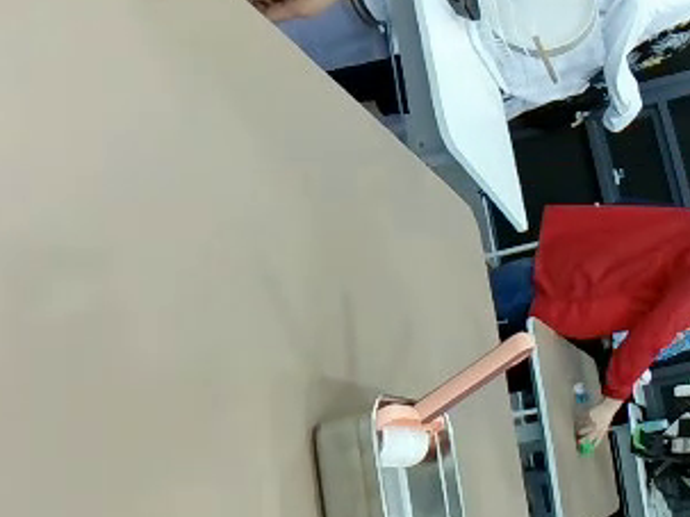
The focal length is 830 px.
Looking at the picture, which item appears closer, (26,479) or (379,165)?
(26,479)

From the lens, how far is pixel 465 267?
1.142 m

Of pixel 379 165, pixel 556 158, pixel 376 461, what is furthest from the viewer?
pixel 556 158

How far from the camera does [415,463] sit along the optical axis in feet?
2.223

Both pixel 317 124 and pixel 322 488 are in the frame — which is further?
pixel 317 124

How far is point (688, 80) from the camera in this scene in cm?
464.3

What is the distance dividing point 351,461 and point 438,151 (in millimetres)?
865

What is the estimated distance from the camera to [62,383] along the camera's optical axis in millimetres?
384

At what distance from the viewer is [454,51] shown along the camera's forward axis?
1.528 metres

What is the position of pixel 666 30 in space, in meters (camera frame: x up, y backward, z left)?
(0.645, -2.126, -0.879)

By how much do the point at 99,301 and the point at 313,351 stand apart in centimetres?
24.6

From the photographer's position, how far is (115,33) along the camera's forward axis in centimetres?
49.4

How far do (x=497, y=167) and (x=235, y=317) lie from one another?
3.851 ft

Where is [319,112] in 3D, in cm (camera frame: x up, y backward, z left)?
(13.9, -78.2, 2.4)

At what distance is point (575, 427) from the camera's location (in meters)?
2.429

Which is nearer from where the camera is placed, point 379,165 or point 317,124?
point 317,124

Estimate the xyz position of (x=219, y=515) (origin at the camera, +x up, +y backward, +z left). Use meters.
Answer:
(-0.152, -0.472, 0.076)

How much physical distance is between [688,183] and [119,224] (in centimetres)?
462.7

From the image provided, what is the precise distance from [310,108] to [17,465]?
1.617ft

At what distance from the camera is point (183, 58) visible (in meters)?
0.568

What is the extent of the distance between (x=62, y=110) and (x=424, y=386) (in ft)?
1.762

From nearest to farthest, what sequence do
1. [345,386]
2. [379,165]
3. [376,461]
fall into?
[376,461] → [345,386] → [379,165]

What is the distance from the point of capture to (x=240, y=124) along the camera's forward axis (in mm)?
623
